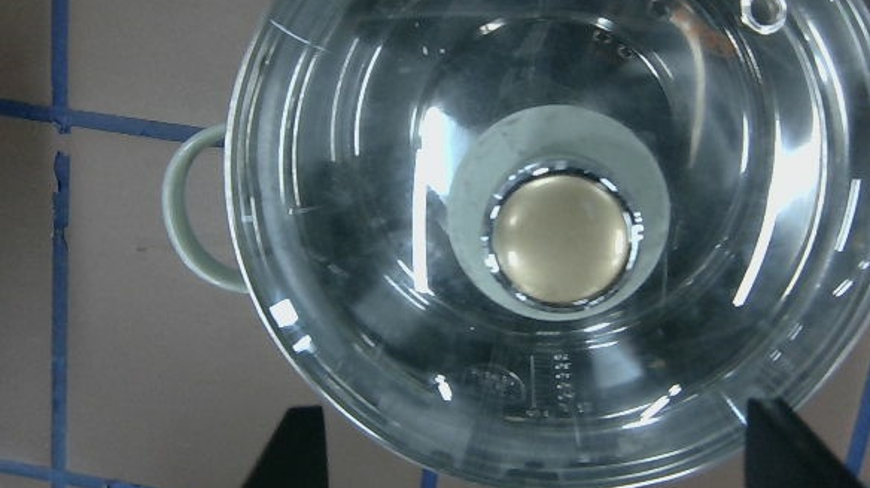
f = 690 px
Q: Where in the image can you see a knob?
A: column 559, row 244
